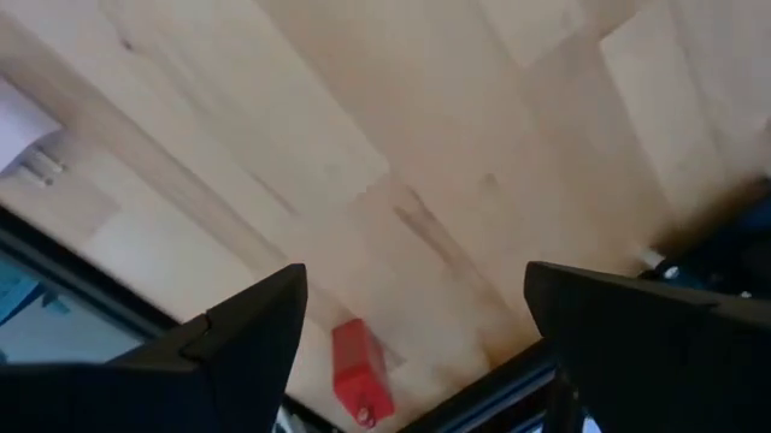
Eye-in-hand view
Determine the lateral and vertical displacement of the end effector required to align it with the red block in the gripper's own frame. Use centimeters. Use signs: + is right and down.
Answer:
-2.5, +14.2
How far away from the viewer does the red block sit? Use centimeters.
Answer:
25.4
